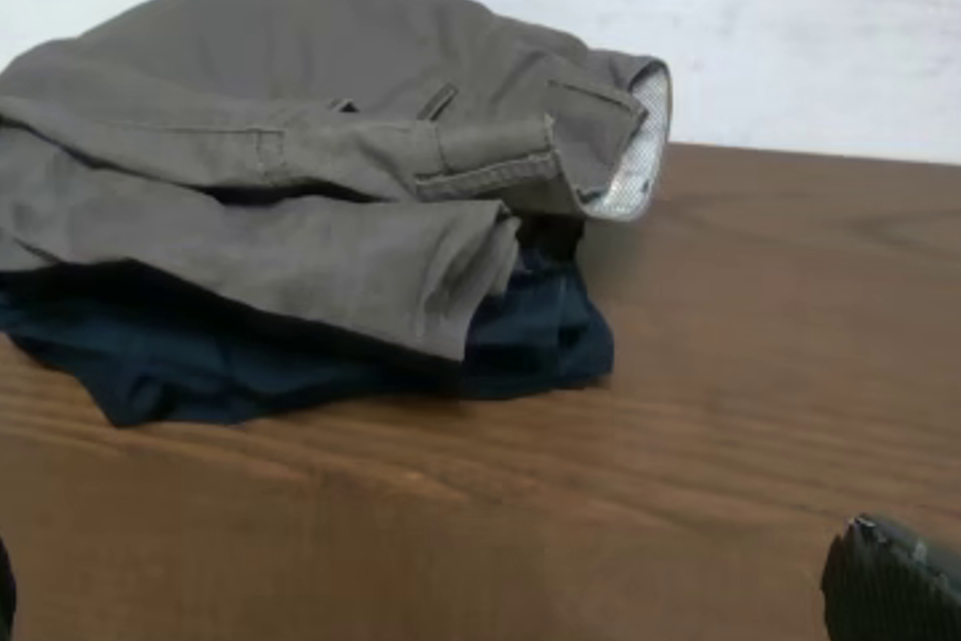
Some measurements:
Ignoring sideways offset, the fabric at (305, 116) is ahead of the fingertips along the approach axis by 22.6 cm.
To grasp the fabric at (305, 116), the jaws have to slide left.
